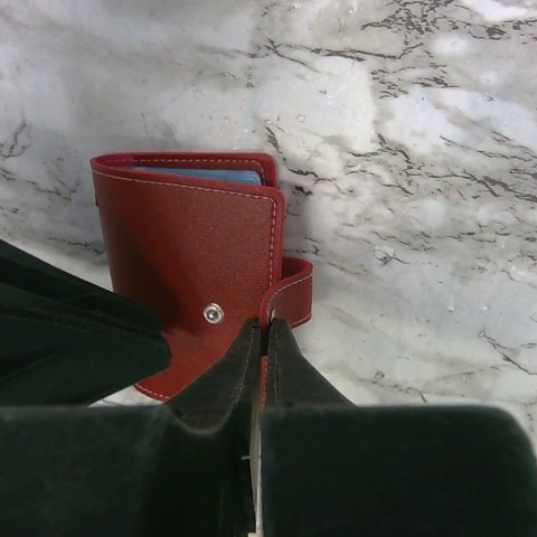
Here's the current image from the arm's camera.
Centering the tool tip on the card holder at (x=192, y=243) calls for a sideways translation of three centimetres to the left.
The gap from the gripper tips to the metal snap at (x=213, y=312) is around three centimetres.
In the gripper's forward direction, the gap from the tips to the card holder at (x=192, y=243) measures three centimetres.
